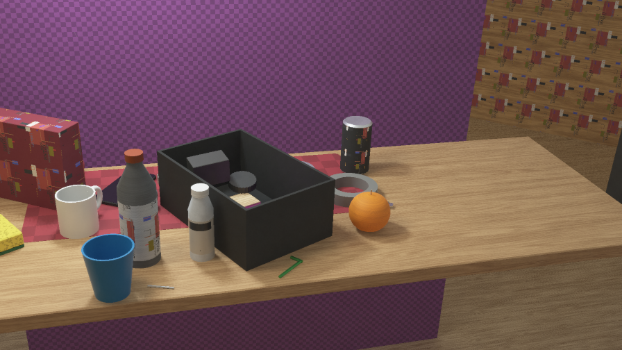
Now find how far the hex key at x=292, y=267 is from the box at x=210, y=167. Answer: 0.26 m
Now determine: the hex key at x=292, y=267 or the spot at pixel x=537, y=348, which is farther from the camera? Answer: the spot at pixel x=537, y=348
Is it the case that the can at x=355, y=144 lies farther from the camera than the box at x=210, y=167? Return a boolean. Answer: true
